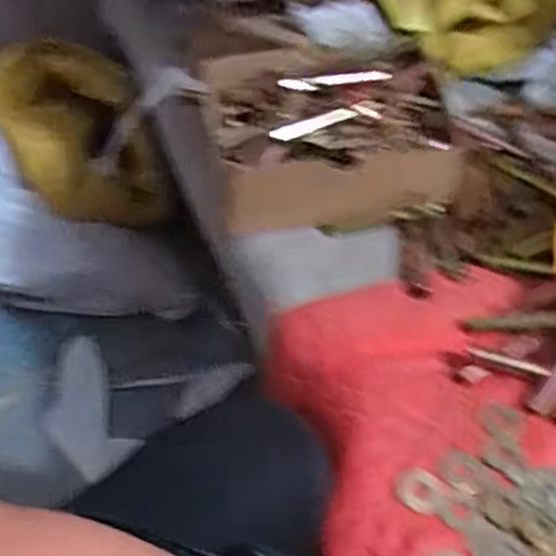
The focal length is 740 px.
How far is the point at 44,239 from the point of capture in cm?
104.3

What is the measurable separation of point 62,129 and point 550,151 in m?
0.677

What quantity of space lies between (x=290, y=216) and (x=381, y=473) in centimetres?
25.1

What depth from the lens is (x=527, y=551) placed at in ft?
1.259

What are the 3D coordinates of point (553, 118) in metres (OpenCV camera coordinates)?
(0.249, -0.142, 0.669)

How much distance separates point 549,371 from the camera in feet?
1.505

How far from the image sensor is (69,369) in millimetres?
1047

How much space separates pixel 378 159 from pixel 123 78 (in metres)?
0.582

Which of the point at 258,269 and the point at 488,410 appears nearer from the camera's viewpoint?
the point at 488,410

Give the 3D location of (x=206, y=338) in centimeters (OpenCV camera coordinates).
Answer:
(-10.3, 9.1, 109.8)

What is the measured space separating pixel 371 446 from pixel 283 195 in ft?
0.749

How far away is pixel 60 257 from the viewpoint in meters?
1.050

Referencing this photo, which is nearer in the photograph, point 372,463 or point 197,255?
point 372,463

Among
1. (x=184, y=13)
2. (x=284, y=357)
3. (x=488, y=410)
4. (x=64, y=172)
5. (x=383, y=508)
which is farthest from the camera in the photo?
(x=64, y=172)

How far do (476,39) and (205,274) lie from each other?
530 millimetres

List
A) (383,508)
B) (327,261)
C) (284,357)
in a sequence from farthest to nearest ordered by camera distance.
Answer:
(327,261) → (284,357) → (383,508)

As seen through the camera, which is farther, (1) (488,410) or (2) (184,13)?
(2) (184,13)

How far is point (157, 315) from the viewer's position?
109.3 cm

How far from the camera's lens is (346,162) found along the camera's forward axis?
22.09 inches

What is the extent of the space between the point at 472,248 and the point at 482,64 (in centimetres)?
23.3

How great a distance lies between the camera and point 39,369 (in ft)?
3.496

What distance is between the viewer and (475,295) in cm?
51.8

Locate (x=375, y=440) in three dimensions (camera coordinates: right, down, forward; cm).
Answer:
(5.9, 9.8, 43.8)
